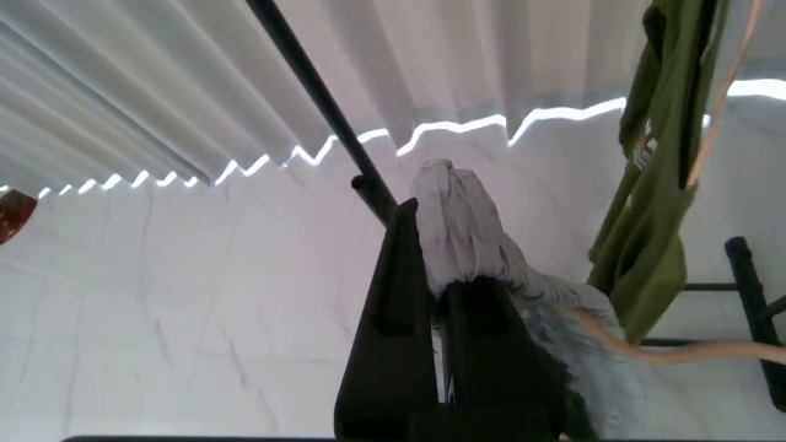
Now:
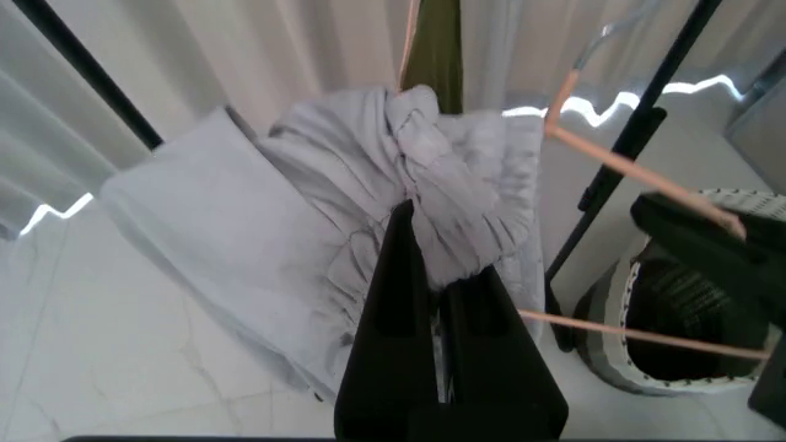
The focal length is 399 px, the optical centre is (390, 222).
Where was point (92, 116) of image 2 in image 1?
[276, 80]
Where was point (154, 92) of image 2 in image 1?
[329, 58]
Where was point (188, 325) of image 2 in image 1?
[339, 284]
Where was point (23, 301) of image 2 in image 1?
[216, 238]
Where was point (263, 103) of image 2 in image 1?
[430, 69]
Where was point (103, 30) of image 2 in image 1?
out of view
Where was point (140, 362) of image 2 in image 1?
[297, 310]
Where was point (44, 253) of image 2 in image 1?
[232, 199]
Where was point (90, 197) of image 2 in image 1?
[268, 153]
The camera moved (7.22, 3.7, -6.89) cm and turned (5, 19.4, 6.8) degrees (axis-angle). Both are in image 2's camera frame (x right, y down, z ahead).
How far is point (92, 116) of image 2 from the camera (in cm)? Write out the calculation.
Same point in image 1: (276, 80)
Lens distortion: small
Without the rotation = (276, 80) rotated by (-5, -19.4, -6.8) degrees = (95, 122)
Shift in y = 122 - 116 = 6 px, too small to triangulate
Depth ≈ 125.8 cm
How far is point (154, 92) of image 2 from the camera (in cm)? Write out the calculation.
Same point in image 1: (329, 58)
Lens distortion: small
Without the rotation = (329, 58) rotated by (-5, -19.4, -6.8) degrees = (162, 97)
Shift in x = 162 - 154 = 8 px, too small to triangulate
Depth ≈ 122.4 cm
